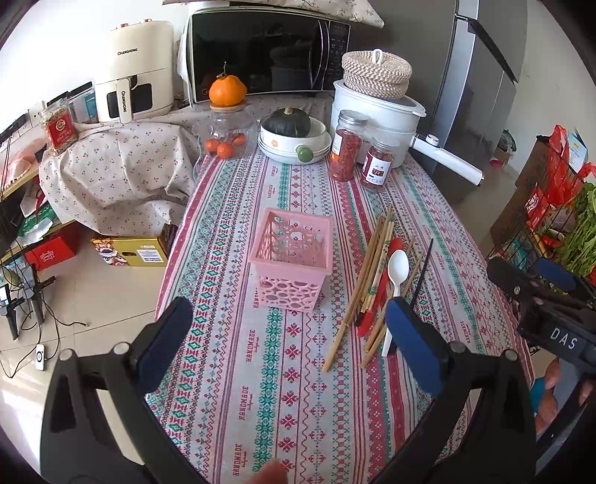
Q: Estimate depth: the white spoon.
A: 30.6 centimetres
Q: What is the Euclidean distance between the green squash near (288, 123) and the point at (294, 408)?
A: 49.4 centimetres
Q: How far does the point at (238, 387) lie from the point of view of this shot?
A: 20.5 centimetres
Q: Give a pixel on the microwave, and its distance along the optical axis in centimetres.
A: (268, 56), 45.8 centimetres
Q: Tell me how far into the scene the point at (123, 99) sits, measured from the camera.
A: 35.6 centimetres
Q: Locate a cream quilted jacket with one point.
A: not in this picture
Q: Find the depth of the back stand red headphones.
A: not in view
